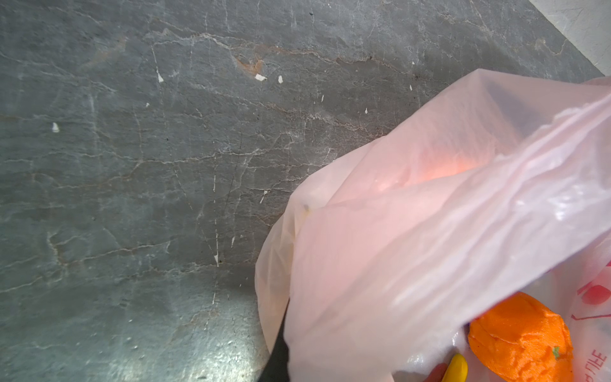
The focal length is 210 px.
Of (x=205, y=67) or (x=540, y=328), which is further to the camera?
(x=540, y=328)

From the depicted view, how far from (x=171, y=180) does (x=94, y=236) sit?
4.2cm

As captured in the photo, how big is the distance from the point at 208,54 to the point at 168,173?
7.4cm

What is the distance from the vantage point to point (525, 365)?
159 mm

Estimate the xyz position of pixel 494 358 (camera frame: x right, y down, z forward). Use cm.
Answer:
(14.8, 12.9, 16.8)

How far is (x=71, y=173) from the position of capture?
10.7 cm

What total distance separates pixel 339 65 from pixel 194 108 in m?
0.112

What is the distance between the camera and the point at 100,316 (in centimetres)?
10.5

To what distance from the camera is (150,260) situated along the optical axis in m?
0.114

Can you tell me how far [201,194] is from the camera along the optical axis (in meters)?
0.127

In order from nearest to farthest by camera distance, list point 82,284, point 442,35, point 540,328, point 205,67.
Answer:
point 82,284, point 205,67, point 540,328, point 442,35

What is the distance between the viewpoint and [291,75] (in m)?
0.155

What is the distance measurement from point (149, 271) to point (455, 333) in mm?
234

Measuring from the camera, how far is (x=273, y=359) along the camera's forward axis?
0.211 feet

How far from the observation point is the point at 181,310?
117mm

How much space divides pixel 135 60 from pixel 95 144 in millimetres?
49

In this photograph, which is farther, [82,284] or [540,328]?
[540,328]

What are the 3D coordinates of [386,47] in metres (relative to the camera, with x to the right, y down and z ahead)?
(0.072, -0.112, 0.191)

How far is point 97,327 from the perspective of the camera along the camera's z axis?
0.342 ft

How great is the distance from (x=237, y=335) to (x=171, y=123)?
12.2 centimetres

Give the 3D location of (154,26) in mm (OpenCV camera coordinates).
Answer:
(-89, -86, 127)

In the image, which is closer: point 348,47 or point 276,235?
point 276,235

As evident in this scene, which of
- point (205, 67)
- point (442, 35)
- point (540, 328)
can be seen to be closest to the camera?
point (205, 67)
